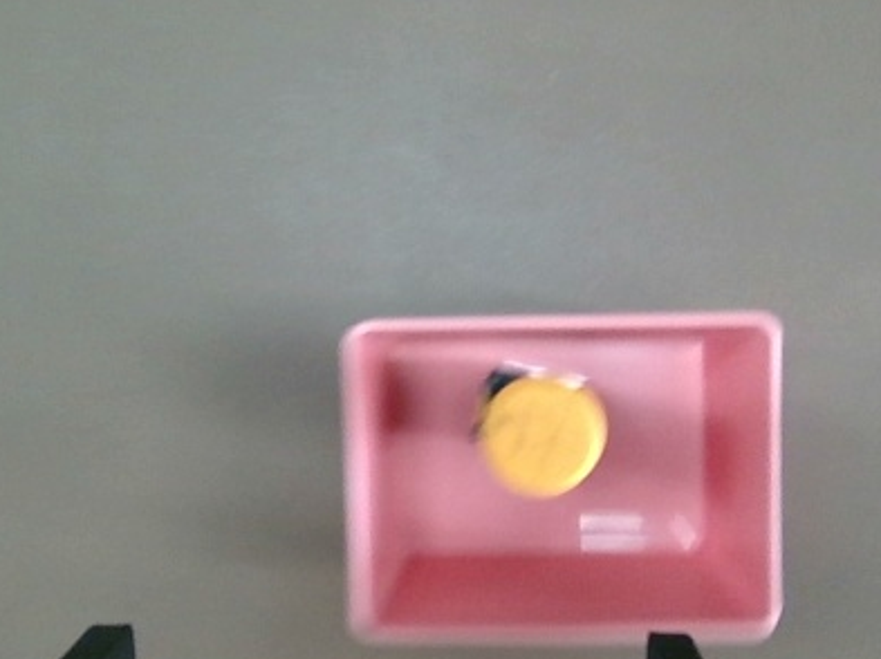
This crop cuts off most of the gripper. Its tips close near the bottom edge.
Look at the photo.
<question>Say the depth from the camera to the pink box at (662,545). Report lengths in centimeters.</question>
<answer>About 36.1 cm.</answer>
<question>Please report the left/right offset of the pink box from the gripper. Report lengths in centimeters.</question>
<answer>9.8 cm right.</answer>
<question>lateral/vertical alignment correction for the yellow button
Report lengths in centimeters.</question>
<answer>4.0 cm right; 1.8 cm up.</answer>
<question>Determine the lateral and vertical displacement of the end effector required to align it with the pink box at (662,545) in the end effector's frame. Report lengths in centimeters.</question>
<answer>9.8 cm right; 5.0 cm down.</answer>
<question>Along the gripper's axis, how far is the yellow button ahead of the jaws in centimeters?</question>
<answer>About 11.8 cm.</answer>
